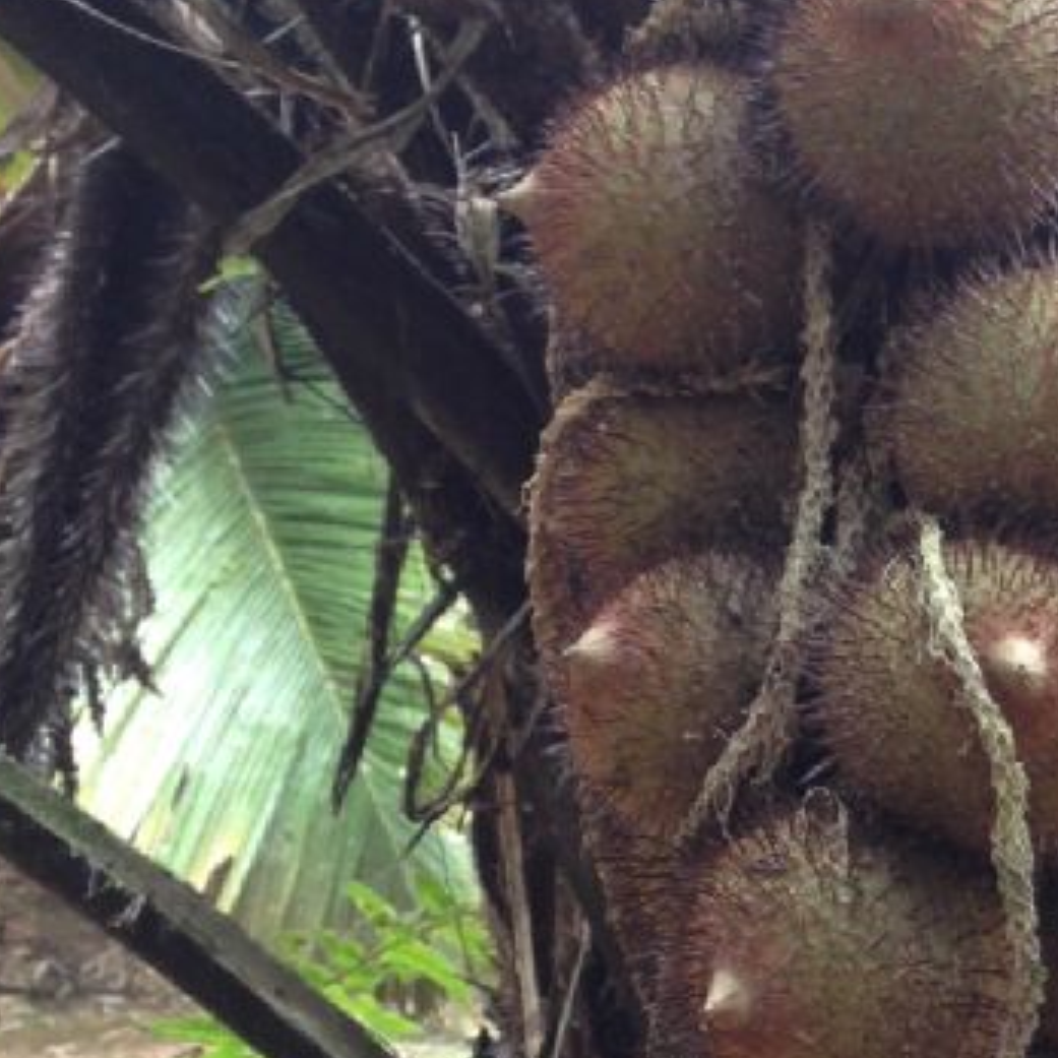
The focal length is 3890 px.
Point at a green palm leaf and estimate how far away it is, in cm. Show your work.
Position in the image: (269, 654)
Endpoints: (257, 306), (275, 940)
Span in pixels = sqrt((275 - 257)**2 + (940 - 306)**2) = 634 px
Real span ~ 38.4 cm
Distance = focal length * real span / span in pixels = 3890 * 38.4 / 634 = 235.6 cm
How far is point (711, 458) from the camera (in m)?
0.64
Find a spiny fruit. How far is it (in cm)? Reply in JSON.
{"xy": [940, 80], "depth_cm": 61.6}
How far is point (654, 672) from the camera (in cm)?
61.3
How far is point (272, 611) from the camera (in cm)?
232.2
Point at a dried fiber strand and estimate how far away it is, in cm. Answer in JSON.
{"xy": [1013, 931], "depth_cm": 57.2}
